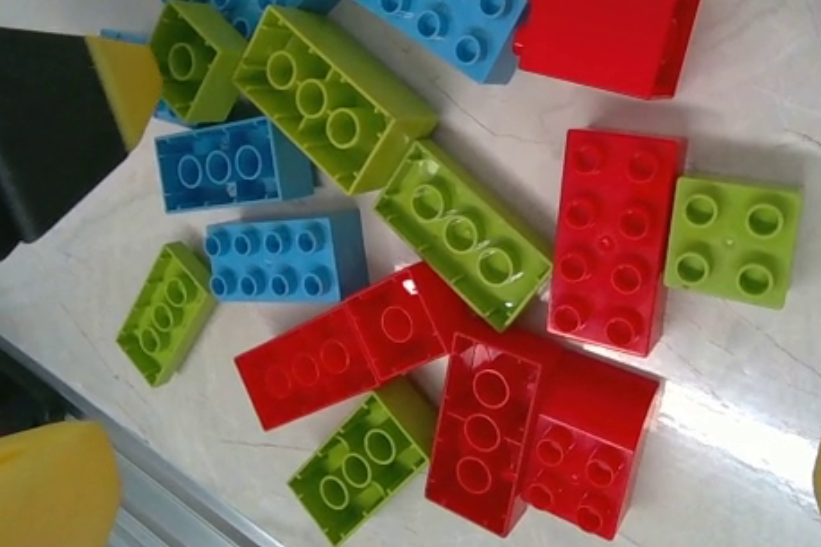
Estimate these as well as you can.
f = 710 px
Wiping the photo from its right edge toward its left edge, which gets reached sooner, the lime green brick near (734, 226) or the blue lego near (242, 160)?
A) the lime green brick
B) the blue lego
A
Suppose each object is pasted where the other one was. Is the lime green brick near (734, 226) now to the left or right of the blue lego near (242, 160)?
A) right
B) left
B
